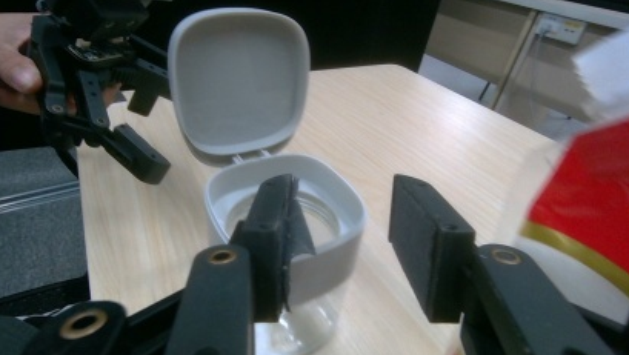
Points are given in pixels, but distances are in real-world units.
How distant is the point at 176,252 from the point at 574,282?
24.9 cm

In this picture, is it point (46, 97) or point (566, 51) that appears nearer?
point (46, 97)

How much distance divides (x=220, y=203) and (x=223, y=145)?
3.6 centimetres

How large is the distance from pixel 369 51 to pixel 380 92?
0.76 m

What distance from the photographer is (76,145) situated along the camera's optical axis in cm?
20.7

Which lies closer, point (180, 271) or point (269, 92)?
point (269, 92)

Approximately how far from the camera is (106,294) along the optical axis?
0.745ft

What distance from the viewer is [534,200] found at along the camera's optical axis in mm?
116

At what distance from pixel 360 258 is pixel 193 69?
0.19 meters

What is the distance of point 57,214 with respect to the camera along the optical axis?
114.3cm

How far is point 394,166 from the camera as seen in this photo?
39.6cm

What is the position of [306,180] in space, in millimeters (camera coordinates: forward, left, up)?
(199, 5, -2)

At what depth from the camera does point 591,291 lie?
0.338 ft

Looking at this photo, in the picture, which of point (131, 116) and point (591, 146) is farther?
point (131, 116)

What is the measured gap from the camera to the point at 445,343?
8.87 inches

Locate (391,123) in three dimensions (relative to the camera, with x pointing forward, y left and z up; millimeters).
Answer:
(487, -112, 78)

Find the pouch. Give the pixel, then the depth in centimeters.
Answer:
(594,194), 10.0 centimeters

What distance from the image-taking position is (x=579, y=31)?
1315 millimetres
